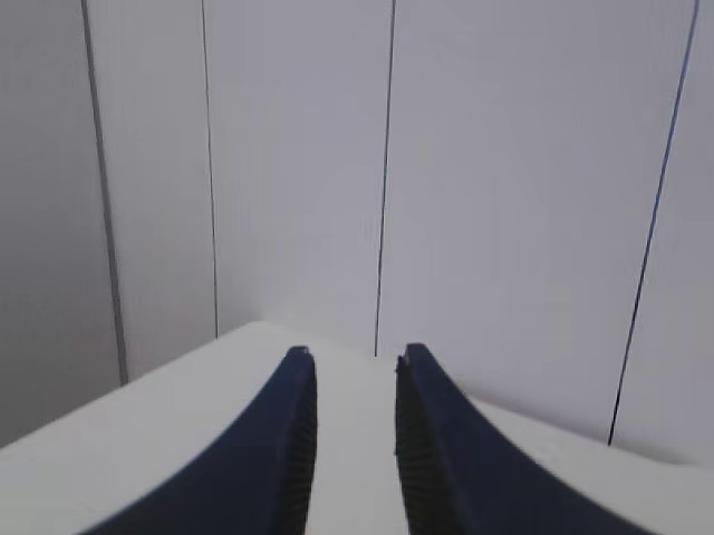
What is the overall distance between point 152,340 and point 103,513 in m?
0.82

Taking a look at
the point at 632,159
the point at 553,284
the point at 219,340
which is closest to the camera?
the point at 632,159

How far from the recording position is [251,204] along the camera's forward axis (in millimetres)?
1084

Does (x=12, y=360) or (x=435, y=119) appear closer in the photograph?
(x=435, y=119)

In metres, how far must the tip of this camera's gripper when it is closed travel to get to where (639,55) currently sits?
0.67

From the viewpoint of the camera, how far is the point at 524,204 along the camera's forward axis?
0.77 meters

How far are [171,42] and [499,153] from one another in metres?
0.71

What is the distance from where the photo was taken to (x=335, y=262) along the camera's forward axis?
999 mm

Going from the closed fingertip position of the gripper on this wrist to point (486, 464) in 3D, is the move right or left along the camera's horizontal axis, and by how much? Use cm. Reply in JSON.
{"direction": "right", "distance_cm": 1.8}

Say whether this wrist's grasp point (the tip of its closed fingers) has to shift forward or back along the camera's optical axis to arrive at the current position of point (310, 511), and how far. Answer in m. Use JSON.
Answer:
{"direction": "forward", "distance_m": 0.538}

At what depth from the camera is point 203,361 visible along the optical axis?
99.7cm

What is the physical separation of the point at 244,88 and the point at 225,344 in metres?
0.49

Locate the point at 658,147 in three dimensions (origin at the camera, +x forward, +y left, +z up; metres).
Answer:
(0.660, -0.358, 0.118)

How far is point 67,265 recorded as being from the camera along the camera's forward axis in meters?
1.38

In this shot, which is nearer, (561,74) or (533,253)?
(561,74)

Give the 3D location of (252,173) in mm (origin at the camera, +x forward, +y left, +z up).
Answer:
(1059, 206, 142)

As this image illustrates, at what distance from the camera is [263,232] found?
1085 millimetres

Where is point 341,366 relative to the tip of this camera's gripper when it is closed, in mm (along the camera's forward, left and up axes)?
(866, 30, -190)

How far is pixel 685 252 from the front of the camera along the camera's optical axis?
26.63 inches

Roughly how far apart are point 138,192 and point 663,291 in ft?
3.58

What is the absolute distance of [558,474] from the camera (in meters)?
0.73

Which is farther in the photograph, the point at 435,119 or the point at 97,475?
the point at 435,119

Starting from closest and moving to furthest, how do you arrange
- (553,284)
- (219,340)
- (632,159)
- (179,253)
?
(632,159)
(553,284)
(219,340)
(179,253)

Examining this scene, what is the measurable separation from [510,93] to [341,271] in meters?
0.43

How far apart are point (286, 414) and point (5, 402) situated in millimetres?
1560

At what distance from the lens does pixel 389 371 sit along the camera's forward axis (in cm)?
97.3

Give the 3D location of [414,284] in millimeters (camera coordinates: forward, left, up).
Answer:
(915, -93, -64)
